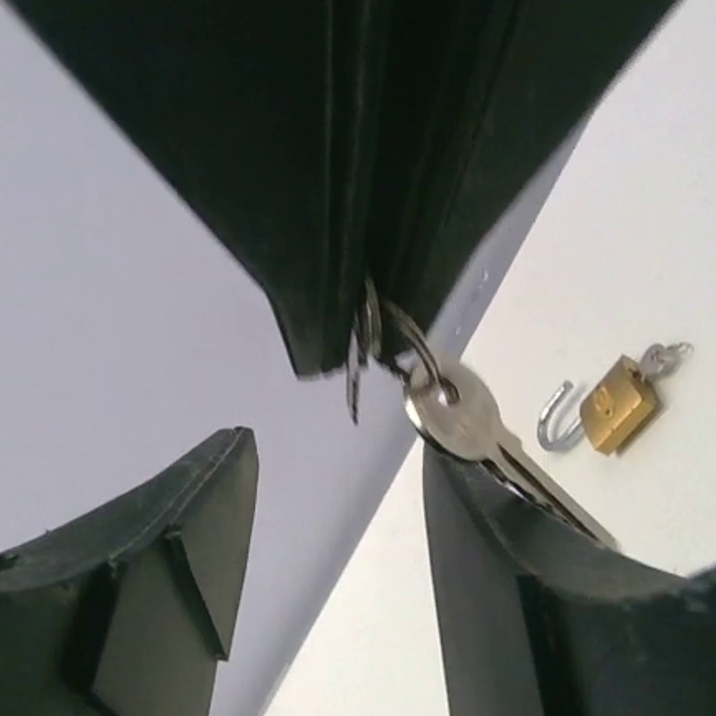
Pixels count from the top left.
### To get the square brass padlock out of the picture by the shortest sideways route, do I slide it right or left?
right

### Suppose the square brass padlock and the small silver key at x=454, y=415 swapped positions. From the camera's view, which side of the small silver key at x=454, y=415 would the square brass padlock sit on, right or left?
left

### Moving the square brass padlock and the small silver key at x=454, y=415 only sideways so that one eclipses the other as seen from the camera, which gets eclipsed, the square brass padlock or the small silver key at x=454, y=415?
the square brass padlock

